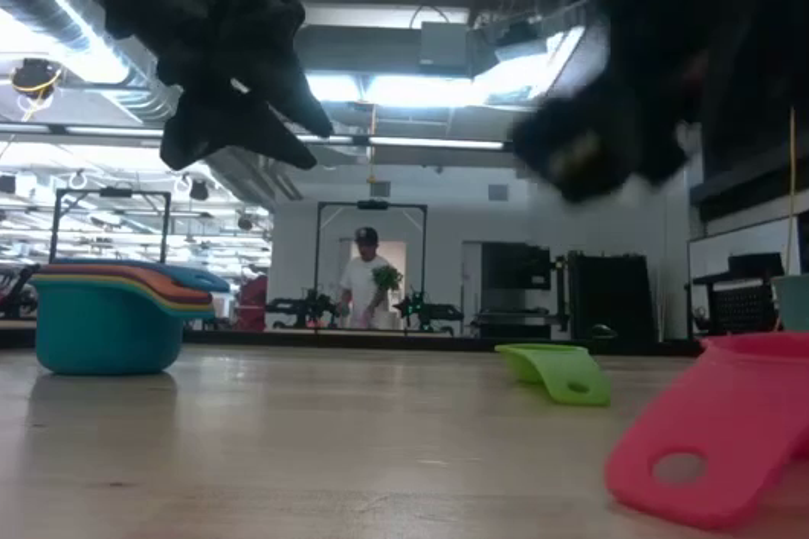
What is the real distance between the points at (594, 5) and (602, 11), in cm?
0.5
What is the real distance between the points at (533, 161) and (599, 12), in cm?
7.7
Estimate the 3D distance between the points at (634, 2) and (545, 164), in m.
0.086
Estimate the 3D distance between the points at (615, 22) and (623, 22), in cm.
0.3
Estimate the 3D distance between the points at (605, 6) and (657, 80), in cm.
4.3
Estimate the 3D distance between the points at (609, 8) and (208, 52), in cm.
22.5
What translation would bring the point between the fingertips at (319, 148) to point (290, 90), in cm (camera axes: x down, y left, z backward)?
-2.8, 1.2, 2.5
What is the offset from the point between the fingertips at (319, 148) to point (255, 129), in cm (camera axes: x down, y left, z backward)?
-1.4, 4.2, -0.3
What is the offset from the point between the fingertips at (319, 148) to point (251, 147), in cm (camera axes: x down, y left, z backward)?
-0.2, 4.5, -0.3
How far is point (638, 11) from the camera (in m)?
0.226
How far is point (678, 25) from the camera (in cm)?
22.1
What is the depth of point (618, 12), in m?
0.228
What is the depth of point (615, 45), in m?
0.234
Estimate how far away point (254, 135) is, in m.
0.316
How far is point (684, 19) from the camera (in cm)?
21.8
